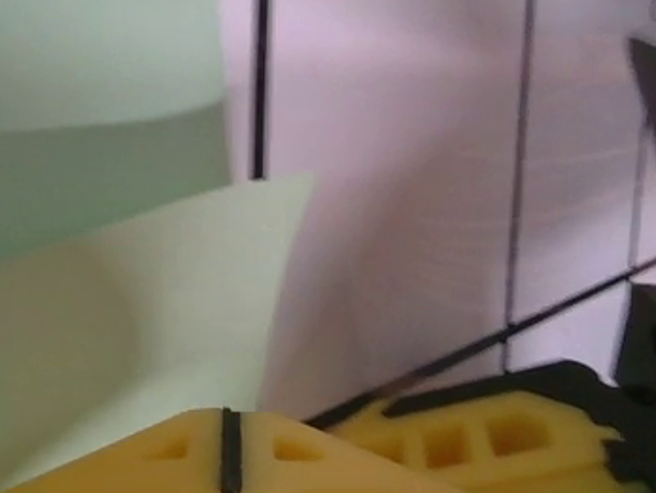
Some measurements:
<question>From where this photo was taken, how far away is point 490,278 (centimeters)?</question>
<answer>about 20.0 cm</answer>
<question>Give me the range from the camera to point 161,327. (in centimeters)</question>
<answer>about 11.4 cm</answer>
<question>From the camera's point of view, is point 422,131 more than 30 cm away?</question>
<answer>no</answer>
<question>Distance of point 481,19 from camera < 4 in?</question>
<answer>no</answer>
